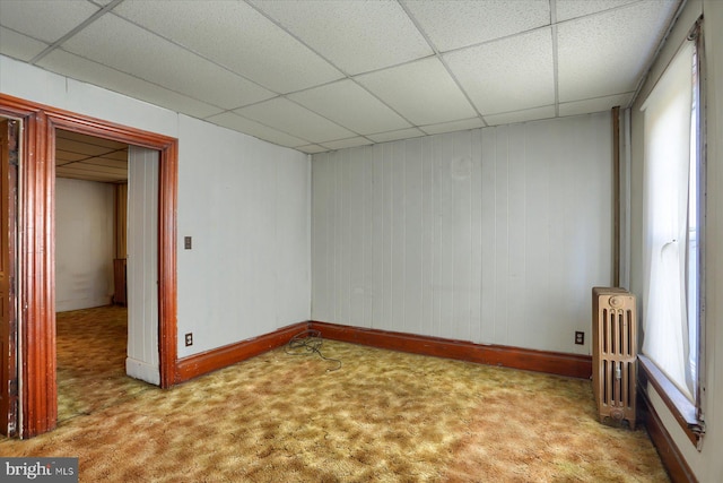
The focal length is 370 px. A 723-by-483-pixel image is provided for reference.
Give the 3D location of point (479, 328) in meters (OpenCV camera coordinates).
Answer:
(1.19, 0.88, 3.70)

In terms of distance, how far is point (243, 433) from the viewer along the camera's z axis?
92.6 inches

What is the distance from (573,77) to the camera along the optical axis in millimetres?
2502

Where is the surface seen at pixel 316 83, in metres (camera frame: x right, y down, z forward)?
(-0.32, -1.12, 2.59)

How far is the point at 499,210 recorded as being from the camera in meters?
3.61

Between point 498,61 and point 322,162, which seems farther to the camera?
point 322,162

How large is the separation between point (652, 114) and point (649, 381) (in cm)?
172

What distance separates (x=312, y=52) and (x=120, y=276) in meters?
6.63

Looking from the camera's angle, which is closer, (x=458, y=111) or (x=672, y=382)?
(x=672, y=382)

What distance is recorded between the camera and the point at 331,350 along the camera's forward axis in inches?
164

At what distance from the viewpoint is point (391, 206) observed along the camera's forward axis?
4188mm

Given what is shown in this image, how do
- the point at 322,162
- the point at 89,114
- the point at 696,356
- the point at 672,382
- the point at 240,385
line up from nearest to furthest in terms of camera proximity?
1. the point at 696,356
2. the point at 672,382
3. the point at 89,114
4. the point at 240,385
5. the point at 322,162

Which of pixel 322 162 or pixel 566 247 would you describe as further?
pixel 322 162

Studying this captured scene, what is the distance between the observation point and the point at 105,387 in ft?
10.1

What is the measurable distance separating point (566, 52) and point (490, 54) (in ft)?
1.43

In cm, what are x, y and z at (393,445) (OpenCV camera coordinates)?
(20, 123, 222)

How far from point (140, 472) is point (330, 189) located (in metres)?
3.35

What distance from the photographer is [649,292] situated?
237 centimetres

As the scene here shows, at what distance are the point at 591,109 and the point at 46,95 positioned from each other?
408cm

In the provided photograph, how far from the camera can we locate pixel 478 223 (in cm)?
370

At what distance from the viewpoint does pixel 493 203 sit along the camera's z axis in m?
3.64

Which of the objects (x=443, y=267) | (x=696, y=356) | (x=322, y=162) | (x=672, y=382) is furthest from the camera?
(x=322, y=162)

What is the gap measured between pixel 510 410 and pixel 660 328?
3.64 feet
